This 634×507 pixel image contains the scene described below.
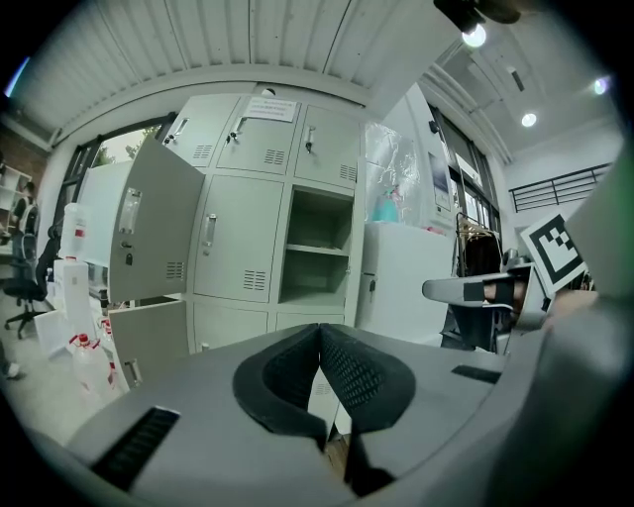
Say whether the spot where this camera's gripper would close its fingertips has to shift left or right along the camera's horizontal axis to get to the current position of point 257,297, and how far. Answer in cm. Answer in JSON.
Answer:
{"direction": "left", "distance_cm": 21.0}

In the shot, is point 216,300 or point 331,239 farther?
point 331,239

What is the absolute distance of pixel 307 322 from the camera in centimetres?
50.7

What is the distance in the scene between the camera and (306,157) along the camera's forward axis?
0.536 m

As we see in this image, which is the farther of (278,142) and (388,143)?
(388,143)

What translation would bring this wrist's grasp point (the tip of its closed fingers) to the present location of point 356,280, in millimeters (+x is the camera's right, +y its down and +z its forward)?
(73, 7, 196)

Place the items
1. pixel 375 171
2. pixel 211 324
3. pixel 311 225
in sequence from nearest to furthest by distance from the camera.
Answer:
pixel 211 324 → pixel 375 171 → pixel 311 225

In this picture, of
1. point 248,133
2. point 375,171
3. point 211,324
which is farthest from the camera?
point 375,171

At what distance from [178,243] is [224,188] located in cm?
24.0

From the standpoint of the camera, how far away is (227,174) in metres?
0.462

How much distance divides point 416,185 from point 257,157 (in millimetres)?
864

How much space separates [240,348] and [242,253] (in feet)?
1.478

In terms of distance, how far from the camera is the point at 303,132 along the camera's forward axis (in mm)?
538

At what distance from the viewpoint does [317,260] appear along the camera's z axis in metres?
0.961

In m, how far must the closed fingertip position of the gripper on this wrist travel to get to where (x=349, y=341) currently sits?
0.031

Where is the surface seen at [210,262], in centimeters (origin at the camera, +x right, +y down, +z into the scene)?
(-35.7, 3.6, 44.0)

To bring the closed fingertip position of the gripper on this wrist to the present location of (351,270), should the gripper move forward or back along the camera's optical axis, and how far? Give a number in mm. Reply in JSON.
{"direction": "forward", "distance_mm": 199}

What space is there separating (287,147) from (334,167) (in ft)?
0.672

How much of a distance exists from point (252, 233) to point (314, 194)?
283 millimetres

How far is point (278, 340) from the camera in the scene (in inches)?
3.24

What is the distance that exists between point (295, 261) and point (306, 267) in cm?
7.9

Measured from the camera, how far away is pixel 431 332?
60.4 cm

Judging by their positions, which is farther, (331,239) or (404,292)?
(331,239)

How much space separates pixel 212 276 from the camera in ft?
1.442

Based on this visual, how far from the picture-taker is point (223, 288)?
447mm

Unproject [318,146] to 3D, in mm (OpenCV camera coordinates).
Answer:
(5, -444, 550)

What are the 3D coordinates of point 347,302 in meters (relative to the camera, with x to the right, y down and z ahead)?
(0.063, 0.107, 0.304)
